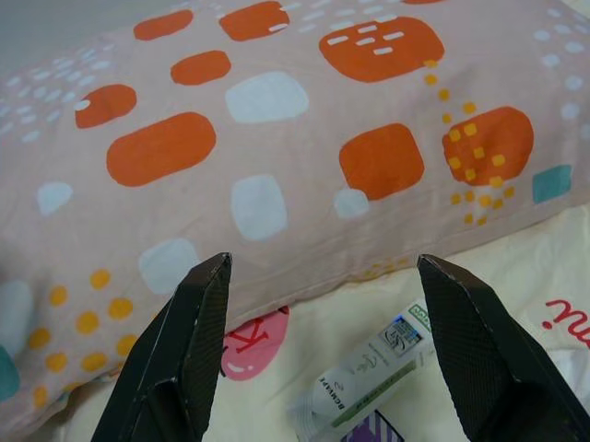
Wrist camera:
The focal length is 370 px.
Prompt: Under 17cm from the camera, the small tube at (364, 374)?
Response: no

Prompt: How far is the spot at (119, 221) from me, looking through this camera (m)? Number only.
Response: 0.244

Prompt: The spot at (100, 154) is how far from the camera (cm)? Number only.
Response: 26.2

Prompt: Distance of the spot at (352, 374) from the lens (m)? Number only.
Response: 0.260

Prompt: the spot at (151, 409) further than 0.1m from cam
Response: no

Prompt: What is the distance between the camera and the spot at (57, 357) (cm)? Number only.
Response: 24.0

